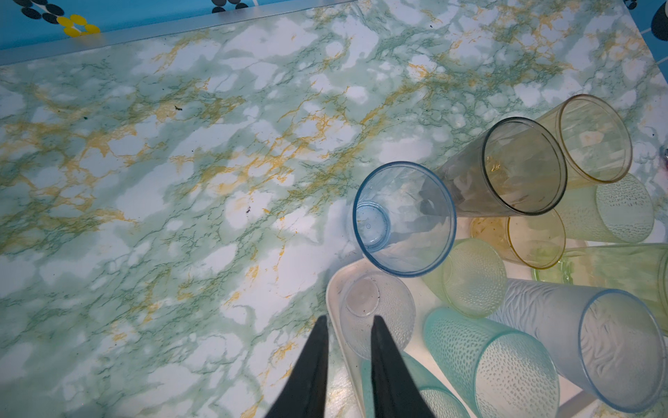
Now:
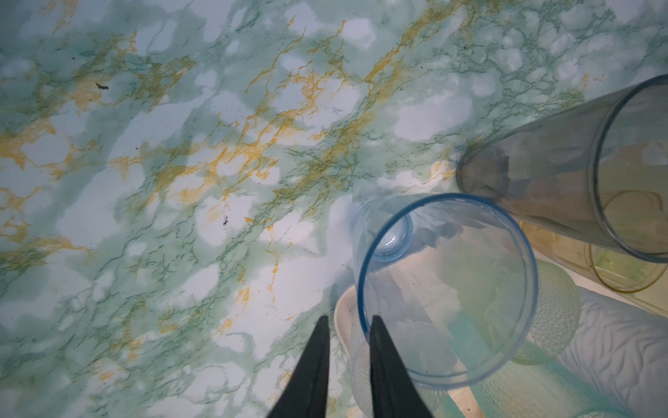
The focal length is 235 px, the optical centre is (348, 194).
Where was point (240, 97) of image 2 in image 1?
[272, 125]
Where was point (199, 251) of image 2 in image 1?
[223, 231]
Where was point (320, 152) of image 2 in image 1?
[325, 167]
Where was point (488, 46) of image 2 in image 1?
[442, 111]
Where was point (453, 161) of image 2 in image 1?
[420, 183]
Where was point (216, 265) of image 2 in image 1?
[235, 245]
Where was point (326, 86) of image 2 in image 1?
[333, 124]
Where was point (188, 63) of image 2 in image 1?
[241, 100]
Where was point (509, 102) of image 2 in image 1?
[458, 147]
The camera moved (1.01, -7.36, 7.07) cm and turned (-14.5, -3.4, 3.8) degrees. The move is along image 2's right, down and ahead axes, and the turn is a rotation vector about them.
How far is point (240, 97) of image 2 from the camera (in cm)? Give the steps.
In image 1: (272, 125)
Lens distortion: small
Corrected for the turn = (272, 125) rotated by (14.5, 3.4, -3.8) degrees = (273, 61)
Shift in y = 61 - 97 = -36 px
Pixels from centre = 61 - 194 = -133 px
Depth = (focal length * move down - pixels from centre * move ahead) / shift = (235 * (-7.36) - (-133) * 7.07) / (-36) = (-1729.6 - (-940.31)) / (-36) = -789.29 / (-36) = 21.9 cm
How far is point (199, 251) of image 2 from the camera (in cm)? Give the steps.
In image 1: (223, 231)
Lens distortion: small
Corrected for the turn = (223, 231) rotated by (14.5, 3.4, -3.8) degrees = (242, 178)
Shift in y = 178 - 251 = -73 px
Pixels from centre = 178 - 194 = -16 px
Depth = (focal length * move down - pixels from centre * move ahead) / shift = (235 * (-7.36) - (-16) * 7.07) / (-73) = (-1729.6 - (-113.12)) / (-73) = -1616.48 / (-73) = 22.1 cm
